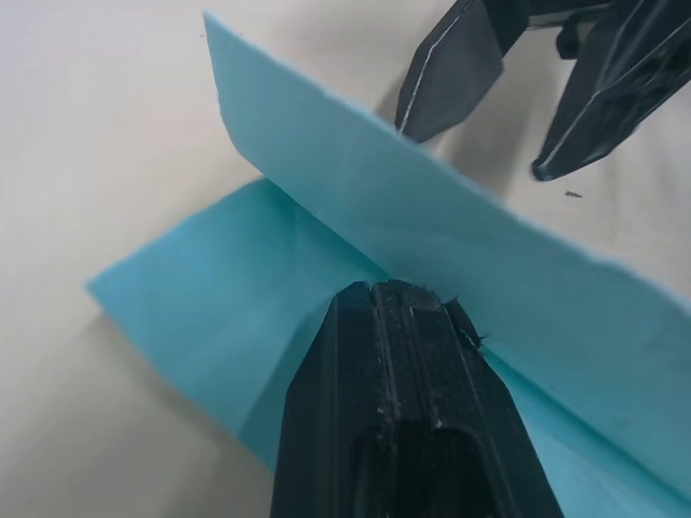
Does the camera see the surface at (492, 51) from a shorter distance than the surface at (152, 270)?
=> no
Tell me the distance from the viewpoint to the surface at (227, 380). I need it in centimeters.
=> 8.8
How far into the scene is the surface at (571, 28), counting from the camera, in centimeters?
=> 12.9
